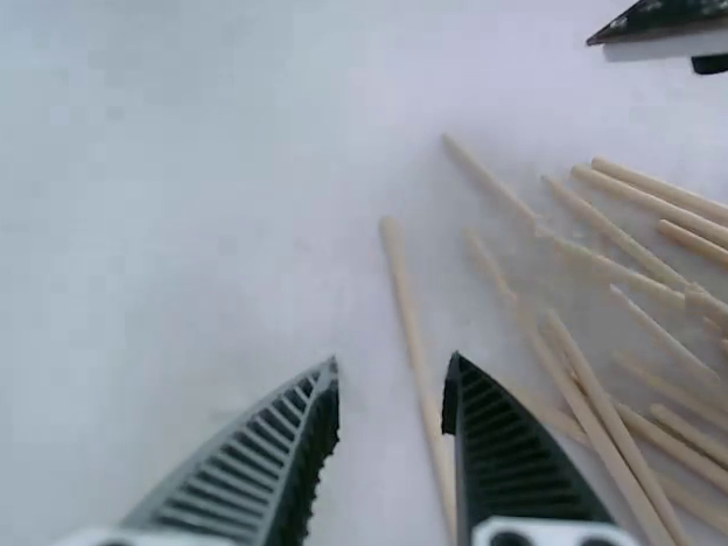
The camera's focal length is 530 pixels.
Along the viewing direction, how far away is point (85, 105) in cm? Write numbers in words. -> Twenty-five centimetres.
Along the viewing direction, how far away is point (704, 264) in cm? Write numbers in words. -> Eighteen centimetres.
Along the viewing direction, how far away is point (210, 485) in cm? Write numbers in words. -> Nine centimetres.
Along the viewing direction, how far away is point (128, 496) in cm? Write numbers in words. -> Eighteen centimetres.
Along the viewing direction, how far away is point (718, 443) in cm? Write numbers in words. -> Fifteen centimetres.
